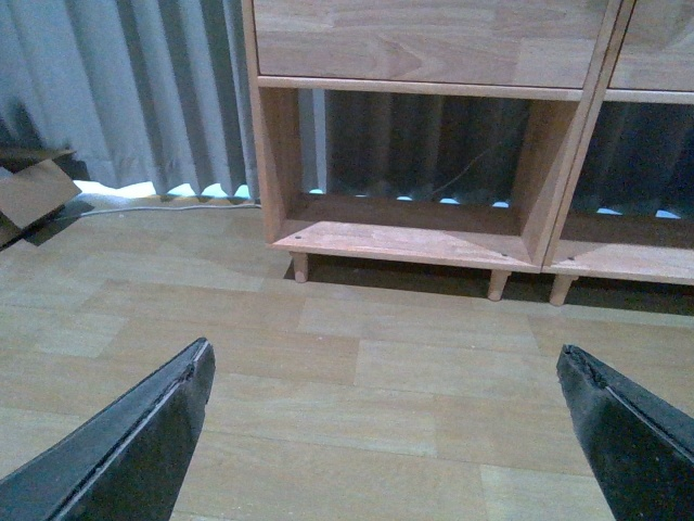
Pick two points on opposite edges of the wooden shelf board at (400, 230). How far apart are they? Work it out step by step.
True size ~ 55.6 cm
Endpoints: (285, 222), (522, 240)
Size in pixels = sqrt((522 - 285)**2 + (240 - 222)**2) = 238 px
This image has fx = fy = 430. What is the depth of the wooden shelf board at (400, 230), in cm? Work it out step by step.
Distance = focal length * true size / size in pixels = 430 * 55.6 / 238 = 100.5 cm
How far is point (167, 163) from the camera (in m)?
1.242
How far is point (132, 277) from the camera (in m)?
1.034
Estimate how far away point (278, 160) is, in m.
0.973
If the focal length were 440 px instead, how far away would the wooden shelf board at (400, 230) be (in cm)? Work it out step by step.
Distance = focal length * true size / size in pixels = 440 * 55.6 / 238 = 102.8 cm
